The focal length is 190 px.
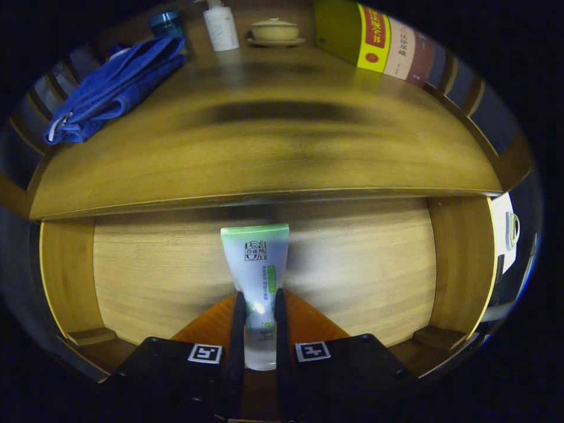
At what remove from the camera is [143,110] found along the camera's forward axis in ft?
0.353

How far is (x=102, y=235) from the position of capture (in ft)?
0.578

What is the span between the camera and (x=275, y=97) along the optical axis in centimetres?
11.0

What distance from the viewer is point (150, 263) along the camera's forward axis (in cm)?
17.2

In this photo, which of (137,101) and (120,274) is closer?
(137,101)

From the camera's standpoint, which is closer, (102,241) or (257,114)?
(257,114)

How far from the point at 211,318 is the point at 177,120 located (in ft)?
0.472

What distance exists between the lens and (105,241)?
0.572ft

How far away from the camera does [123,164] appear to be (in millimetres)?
91

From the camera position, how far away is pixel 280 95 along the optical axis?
11.1cm

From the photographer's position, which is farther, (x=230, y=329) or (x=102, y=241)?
(x=102, y=241)

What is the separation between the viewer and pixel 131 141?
0.316 ft

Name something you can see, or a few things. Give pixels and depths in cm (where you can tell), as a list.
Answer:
- green-and-white tube (255,275): 11.4 cm
- blue cloth (114,89)
- white bottle (221,26)
- wooden countertop (262,147)
- open drawer (350,265)

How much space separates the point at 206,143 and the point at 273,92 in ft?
0.219

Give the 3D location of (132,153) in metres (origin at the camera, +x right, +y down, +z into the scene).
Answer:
(-0.097, -0.046, 0.093)

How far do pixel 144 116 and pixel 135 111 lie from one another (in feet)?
0.074

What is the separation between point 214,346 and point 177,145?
12.0 centimetres

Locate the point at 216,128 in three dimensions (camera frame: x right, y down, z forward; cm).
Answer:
(-3.7, -5.7, 10.0)
